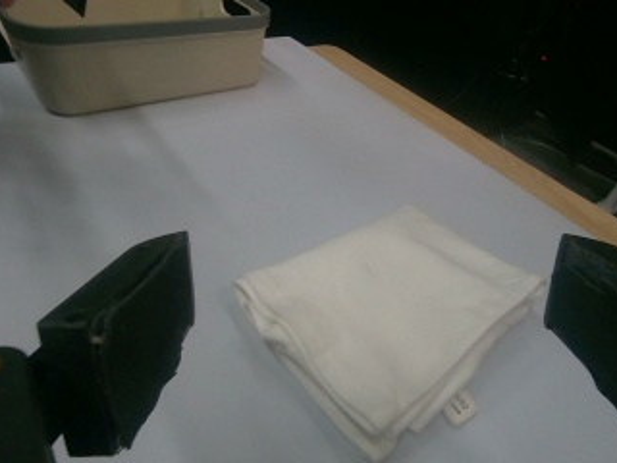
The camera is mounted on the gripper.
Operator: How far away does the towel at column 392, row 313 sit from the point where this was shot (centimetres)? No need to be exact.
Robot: From the viewpoint of this photo, the towel at column 392, row 313 is 26 centimetres away.
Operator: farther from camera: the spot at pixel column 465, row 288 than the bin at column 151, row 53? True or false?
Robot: false
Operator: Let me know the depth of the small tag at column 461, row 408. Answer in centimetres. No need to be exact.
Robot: The small tag at column 461, row 408 has a depth from the camera of 25 centimetres.
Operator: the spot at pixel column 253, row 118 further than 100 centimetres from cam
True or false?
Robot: false
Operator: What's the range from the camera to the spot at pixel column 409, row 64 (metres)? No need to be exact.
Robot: Relative to the camera, the spot at pixel column 409, row 64 sits at a depth of 1.78 metres.
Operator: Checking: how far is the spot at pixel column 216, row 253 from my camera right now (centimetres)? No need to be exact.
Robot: The distance from the camera to the spot at pixel column 216, row 253 is 32 centimetres.
